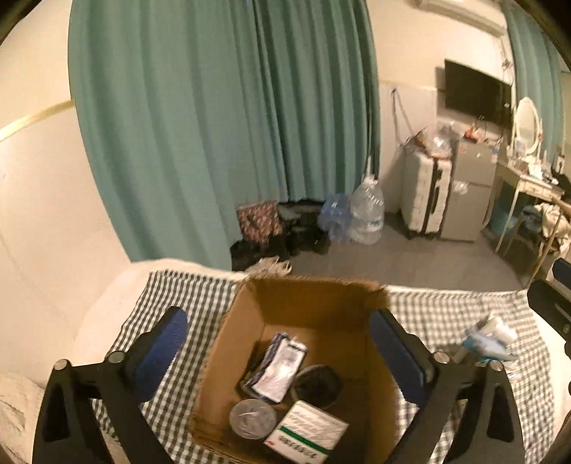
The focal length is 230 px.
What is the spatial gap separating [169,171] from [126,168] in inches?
8.34

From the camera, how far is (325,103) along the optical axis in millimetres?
1610

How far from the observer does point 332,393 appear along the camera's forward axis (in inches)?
10.76

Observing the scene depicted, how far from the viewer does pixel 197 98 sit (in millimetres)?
932

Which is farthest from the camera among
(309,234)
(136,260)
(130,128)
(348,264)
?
(309,234)

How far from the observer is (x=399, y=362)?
7.2 cm

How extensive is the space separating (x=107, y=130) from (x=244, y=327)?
0.736 meters

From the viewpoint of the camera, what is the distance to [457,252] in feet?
4.471

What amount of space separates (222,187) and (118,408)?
1325 millimetres

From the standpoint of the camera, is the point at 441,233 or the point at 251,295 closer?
the point at 251,295

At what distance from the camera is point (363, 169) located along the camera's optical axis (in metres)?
1.814

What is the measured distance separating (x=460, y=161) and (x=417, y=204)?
0.455 m

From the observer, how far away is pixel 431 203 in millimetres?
1361

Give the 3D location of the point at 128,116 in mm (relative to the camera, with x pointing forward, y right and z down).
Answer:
(568, -525, -403)

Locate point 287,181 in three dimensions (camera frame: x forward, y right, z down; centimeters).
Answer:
(205.8, 2.3, -45.9)

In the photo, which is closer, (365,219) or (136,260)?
(136,260)

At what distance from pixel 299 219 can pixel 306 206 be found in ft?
1.002

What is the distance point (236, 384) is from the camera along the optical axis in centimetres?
29.3

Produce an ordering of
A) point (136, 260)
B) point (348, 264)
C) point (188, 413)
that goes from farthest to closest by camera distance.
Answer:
point (348, 264), point (136, 260), point (188, 413)

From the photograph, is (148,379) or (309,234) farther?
(309,234)

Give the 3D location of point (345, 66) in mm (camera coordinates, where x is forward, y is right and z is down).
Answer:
(1400, 478, -1294)

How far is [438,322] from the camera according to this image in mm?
368

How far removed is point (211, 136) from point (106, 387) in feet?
4.096
